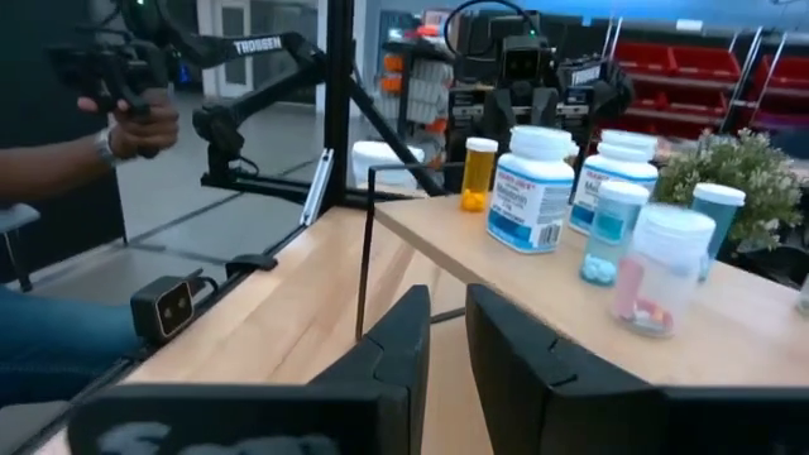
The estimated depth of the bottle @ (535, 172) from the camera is 265 mm.
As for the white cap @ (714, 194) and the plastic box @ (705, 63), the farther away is the plastic box.
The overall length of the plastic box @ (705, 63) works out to 542 mm.
